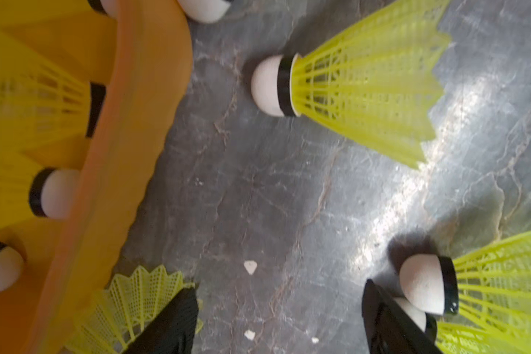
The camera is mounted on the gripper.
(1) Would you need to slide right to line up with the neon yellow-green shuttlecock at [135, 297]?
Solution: Nope.
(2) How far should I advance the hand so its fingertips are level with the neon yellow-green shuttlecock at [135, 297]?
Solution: The approach-axis offset between the TCP and the neon yellow-green shuttlecock at [135, 297] is 4.4 cm.
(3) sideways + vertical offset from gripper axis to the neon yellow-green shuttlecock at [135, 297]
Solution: The alignment correction needed for the neon yellow-green shuttlecock at [135, 297] in the gripper frame is 9.5 cm left and 6.0 cm down.
